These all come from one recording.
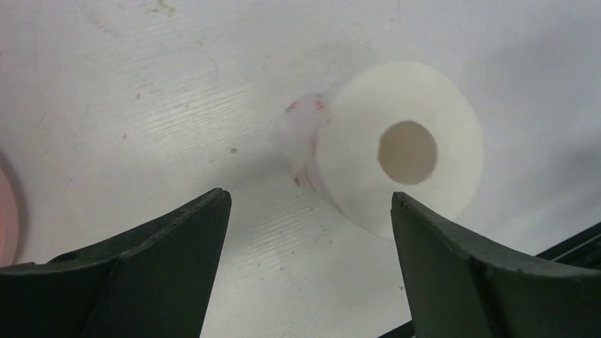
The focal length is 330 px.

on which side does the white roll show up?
right
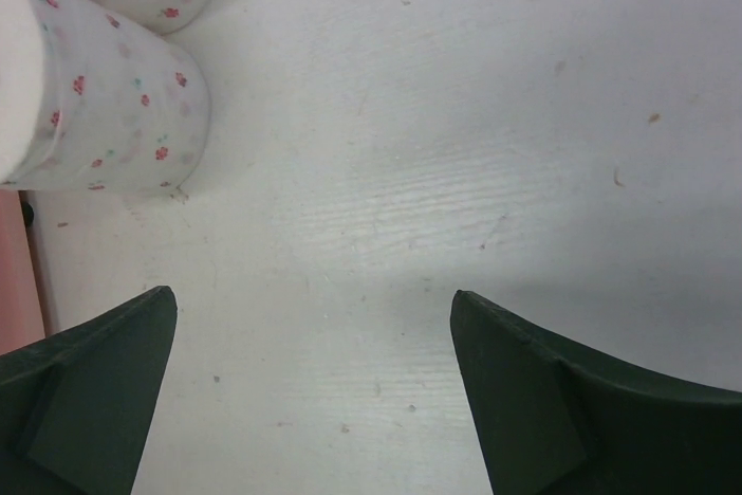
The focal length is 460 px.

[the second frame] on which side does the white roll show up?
left
